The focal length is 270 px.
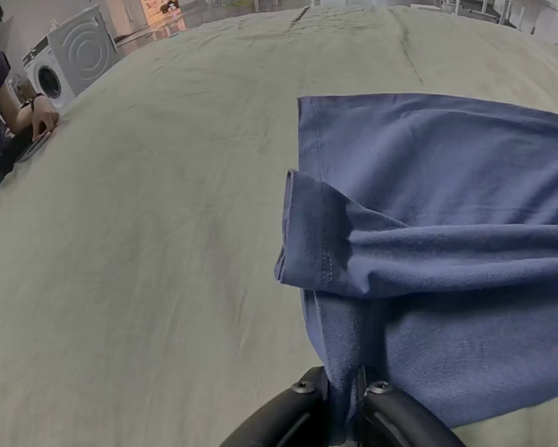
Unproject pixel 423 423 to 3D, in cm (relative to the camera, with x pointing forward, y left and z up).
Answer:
(5.4, -3.7, -5.5)

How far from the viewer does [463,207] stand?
0.151m

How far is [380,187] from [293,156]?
0.083 meters

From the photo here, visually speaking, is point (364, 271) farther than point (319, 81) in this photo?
No

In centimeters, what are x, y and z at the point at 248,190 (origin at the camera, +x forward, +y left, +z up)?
(21.1, 2.4, 2.5)

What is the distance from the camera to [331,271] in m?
0.128

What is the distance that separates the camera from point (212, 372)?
136mm

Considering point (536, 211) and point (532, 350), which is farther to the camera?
point (536, 211)

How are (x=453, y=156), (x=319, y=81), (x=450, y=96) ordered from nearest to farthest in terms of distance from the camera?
(x=453, y=156) < (x=450, y=96) < (x=319, y=81)

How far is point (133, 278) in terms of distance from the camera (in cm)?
18.7

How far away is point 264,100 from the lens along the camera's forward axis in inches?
11.71

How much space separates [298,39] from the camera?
1.448 ft

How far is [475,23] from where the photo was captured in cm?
50.4

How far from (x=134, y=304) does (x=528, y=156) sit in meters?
0.334

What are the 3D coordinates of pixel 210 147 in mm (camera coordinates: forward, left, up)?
(259, 67, 73)

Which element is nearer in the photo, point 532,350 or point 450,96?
point 532,350

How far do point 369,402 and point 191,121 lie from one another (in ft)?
1.053

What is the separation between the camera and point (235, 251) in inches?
7.07

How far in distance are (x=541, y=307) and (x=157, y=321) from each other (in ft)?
0.774

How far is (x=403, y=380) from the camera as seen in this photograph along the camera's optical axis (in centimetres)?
10.5

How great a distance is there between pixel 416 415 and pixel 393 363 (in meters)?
0.056

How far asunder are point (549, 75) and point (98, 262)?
724mm

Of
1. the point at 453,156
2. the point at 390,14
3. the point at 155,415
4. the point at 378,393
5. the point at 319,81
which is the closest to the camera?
the point at 378,393
